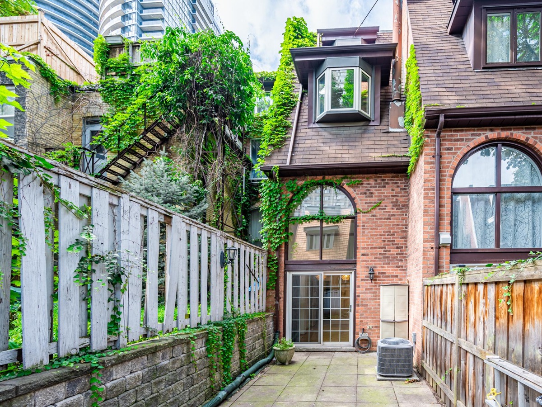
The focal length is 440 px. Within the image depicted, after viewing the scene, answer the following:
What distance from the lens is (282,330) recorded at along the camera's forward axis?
1088 centimetres

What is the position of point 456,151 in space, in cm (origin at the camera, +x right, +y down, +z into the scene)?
(344, -96, 816)

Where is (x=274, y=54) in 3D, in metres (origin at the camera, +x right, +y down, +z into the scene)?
(0.12, -4.62, 13.71)

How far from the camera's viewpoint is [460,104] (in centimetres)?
809

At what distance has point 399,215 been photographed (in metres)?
10.5

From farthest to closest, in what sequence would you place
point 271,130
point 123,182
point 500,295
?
point 271,130, point 123,182, point 500,295

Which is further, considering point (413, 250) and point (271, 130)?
point (271, 130)

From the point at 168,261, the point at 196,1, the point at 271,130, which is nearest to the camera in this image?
the point at 168,261

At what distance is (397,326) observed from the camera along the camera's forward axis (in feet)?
31.0

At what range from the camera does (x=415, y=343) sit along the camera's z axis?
28.2ft

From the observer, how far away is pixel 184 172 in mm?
10844

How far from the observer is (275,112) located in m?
11.9

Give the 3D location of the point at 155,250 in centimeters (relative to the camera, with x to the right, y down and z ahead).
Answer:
(-126, 51, 479)

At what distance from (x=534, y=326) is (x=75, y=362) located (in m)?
3.23

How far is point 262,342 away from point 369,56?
7460 millimetres

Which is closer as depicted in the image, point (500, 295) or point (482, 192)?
point (500, 295)

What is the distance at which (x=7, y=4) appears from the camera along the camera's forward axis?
27.0ft

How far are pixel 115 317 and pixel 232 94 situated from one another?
8.99 metres

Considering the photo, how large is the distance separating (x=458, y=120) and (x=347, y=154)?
3.14 meters

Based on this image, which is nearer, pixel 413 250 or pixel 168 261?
pixel 168 261

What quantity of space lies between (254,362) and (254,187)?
7061 mm

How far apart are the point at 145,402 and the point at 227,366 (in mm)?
2581

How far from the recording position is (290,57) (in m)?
13.1
